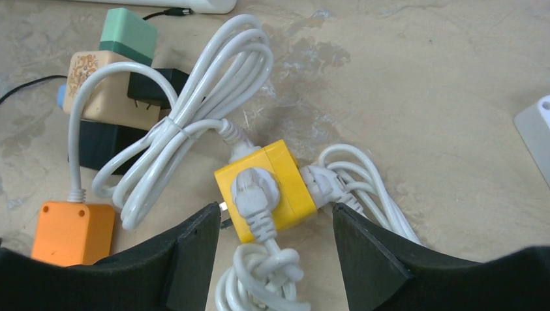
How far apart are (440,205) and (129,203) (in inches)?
9.61

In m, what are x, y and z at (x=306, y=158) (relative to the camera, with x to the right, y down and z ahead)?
(0.029, 0.003, 0.266)

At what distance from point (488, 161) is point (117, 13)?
1.155 ft

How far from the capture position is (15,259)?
0.038 m

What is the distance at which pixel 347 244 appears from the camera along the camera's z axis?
0.117 metres

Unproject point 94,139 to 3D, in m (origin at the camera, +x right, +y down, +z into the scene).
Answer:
(-0.163, -0.014, 0.258)

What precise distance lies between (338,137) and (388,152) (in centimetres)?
4.6

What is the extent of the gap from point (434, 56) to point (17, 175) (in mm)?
456

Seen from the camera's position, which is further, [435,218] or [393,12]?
[393,12]

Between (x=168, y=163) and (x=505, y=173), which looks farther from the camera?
(x=505, y=173)

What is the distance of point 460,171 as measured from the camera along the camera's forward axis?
24.0 centimetres

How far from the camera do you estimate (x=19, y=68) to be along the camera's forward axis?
353mm

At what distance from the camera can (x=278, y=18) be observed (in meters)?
0.311

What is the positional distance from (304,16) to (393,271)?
297 mm

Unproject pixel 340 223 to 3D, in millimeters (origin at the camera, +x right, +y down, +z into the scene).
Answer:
(30, 31, 130)

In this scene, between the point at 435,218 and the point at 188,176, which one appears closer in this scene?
the point at 435,218

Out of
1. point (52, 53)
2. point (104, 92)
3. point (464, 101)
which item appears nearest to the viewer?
point (104, 92)

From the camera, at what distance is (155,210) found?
10.89 inches

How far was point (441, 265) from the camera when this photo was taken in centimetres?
6.6

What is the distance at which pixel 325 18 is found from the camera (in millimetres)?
302

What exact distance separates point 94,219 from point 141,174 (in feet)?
0.285

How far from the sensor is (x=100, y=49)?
25.3cm

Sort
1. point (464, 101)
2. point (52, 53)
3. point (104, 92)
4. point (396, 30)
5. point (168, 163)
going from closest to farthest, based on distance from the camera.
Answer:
point (168, 163)
point (104, 92)
point (464, 101)
point (396, 30)
point (52, 53)
